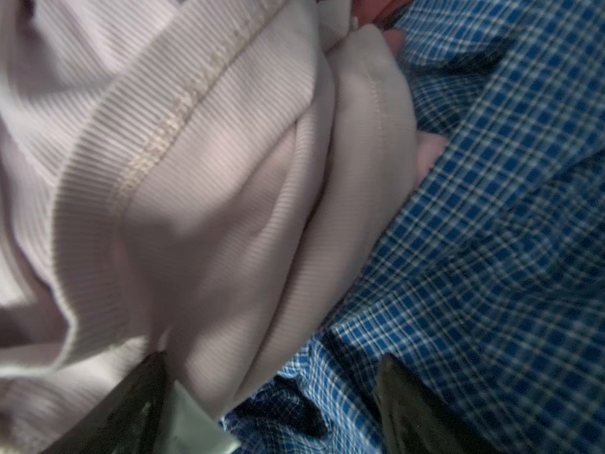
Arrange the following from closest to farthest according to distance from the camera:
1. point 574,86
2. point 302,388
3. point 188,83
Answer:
point 188,83 < point 574,86 < point 302,388

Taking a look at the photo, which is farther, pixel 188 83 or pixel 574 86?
pixel 574 86

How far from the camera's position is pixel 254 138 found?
0.074 m

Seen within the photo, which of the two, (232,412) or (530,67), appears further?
(232,412)

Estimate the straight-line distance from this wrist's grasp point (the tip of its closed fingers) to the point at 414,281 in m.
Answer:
0.069

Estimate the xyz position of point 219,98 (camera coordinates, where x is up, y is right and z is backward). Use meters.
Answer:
(0.034, -0.024, -0.069)

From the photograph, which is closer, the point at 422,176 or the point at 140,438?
the point at 140,438

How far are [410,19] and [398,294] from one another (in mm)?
136

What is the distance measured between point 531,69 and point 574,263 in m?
0.069

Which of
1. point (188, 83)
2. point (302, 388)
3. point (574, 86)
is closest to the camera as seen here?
point (188, 83)

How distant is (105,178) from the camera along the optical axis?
0.207 ft

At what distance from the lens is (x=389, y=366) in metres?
0.096

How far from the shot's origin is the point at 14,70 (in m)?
0.060

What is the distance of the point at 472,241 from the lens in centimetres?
10.6

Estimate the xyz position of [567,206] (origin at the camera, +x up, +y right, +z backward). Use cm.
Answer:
(0.8, 10.2, -11.2)

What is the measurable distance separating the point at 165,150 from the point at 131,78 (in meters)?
0.018

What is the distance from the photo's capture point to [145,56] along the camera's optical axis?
61 mm

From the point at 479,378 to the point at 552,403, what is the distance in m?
0.018

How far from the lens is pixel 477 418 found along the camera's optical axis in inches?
3.74

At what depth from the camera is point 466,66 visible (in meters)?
0.130

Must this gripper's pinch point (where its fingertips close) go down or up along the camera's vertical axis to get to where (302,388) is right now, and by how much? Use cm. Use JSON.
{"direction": "down", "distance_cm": 4.2}

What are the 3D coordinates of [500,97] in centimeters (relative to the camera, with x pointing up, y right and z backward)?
(4.4, 7.2, -10.2)

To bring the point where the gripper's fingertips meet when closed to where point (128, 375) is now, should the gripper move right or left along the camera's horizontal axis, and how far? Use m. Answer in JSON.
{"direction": "left", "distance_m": 0.041}

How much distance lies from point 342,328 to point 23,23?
6.26 inches

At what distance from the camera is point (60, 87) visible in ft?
0.208

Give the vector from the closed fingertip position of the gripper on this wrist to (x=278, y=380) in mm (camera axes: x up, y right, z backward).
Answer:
(-43, -4, -70)

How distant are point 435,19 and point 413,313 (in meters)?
0.135
